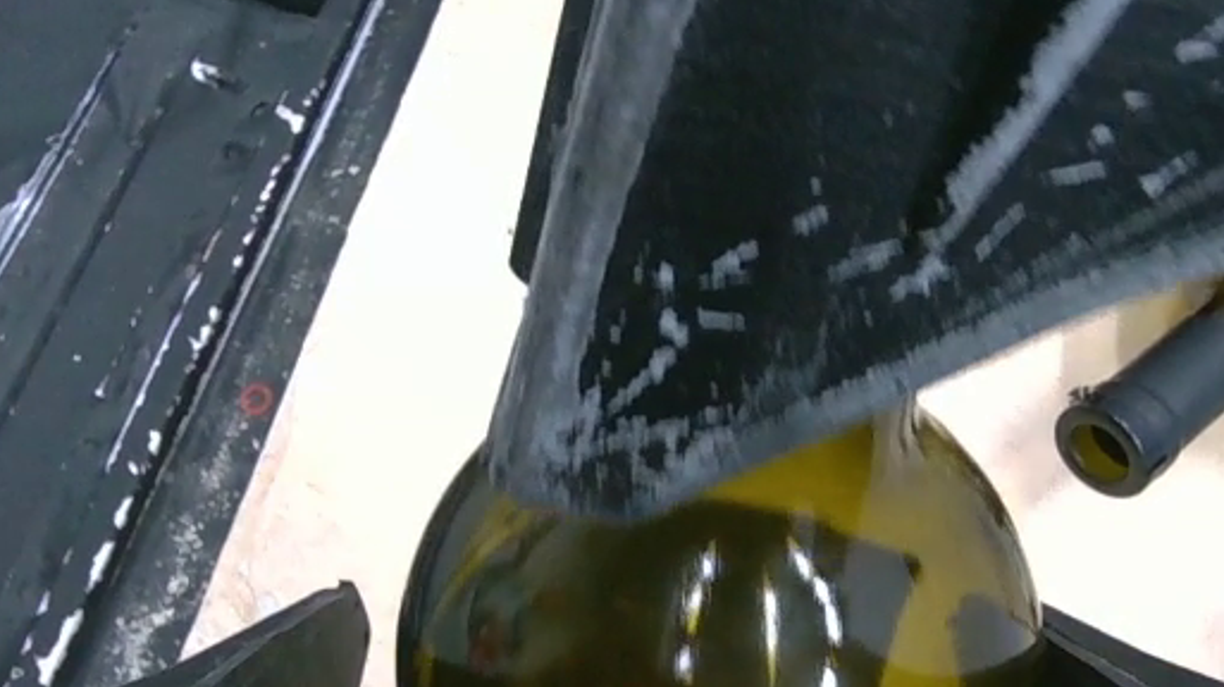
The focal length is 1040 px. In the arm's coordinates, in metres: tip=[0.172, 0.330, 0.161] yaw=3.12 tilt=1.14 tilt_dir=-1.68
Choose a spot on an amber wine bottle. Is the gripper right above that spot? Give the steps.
Amber wine bottle: pixel (721, 683)
Going straight down, the gripper lands at: (663, 606)
Error right in the image ~ -0.007 m (measured in the arm's xy plane; from this camera angle, the point appears right of the landing spot)
Error up in the image ~ -0.015 m
Image right, in the arm's axes = (cos(yaw), sin(yaw)) = (cos(3.12), sin(3.12)) = (-1.000, 0.022)
Image up, in the arm's axes = (-sin(yaw), cos(yaw)) = (-0.022, -1.000)
Move = error right * image right + error up * image up = -0.007 * (-1.000, 0.022) + (-0.015) * (-0.022, -1.000) = (0.007, 0.015) m
Target = tip + move = (0.172, 0.330) + (0.007, 0.015) = (0.179, 0.345) m
Distance to move = sqrt(0.007**2 + 0.015**2) = 0.017 m
Lined up (within 0.02 m)? 0.017 < 0.02, so yes
